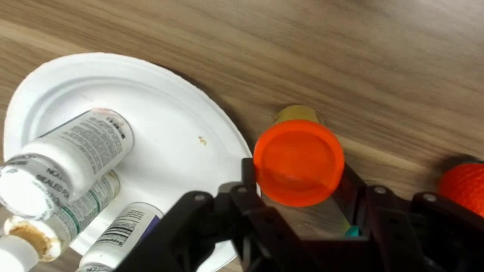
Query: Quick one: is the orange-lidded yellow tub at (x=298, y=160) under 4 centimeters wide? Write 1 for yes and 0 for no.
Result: 0
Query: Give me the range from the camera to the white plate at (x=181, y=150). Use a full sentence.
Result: The distance from the camera to the white plate at (x=181, y=150) is 22.9 centimeters.
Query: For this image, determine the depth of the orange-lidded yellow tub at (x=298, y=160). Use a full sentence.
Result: Relative to the camera, the orange-lidded yellow tub at (x=298, y=160) sits at a depth of 15.7 centimeters.
